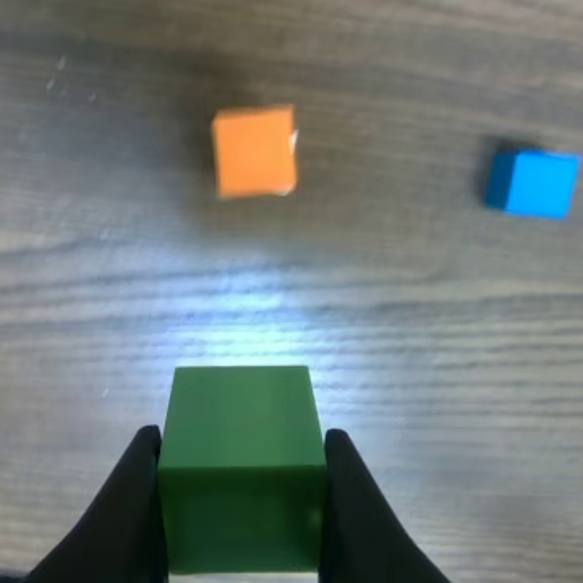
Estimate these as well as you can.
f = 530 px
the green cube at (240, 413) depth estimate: 9.0 centimetres
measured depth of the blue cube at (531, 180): 22.6 centimetres
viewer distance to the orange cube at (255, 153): 19.8 centimetres
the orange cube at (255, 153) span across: 3.0 centimetres
